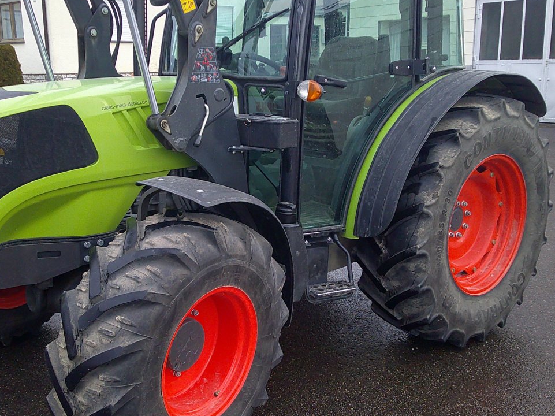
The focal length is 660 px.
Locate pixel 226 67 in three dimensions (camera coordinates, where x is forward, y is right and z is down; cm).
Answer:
(334, -26, -71)

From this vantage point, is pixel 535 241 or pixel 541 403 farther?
pixel 535 241

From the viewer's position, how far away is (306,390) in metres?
3.29

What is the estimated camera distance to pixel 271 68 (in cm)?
322

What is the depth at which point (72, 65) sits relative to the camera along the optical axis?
18410 mm

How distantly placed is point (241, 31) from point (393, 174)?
1.03 meters

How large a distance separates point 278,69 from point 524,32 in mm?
12474

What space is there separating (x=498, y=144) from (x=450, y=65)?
2.02 ft

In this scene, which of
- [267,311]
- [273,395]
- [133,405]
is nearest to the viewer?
[133,405]

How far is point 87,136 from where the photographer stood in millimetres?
2712

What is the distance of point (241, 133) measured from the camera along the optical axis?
10.2 ft

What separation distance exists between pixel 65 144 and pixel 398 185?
158 cm

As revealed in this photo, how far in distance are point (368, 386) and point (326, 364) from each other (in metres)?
0.30

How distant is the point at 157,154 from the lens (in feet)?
9.64

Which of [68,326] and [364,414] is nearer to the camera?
[68,326]

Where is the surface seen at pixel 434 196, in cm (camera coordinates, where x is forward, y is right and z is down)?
(334, 77, -6)

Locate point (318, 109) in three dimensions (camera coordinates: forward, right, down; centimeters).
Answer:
(330, 20, -49)

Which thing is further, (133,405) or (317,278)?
(317,278)

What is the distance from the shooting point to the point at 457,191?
3478 millimetres

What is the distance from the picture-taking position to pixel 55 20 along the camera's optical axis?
1717 cm

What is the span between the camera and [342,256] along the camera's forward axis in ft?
11.6

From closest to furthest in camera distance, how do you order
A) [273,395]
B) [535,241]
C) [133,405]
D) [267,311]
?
[133,405]
[267,311]
[273,395]
[535,241]

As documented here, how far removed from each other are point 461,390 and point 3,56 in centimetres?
1692
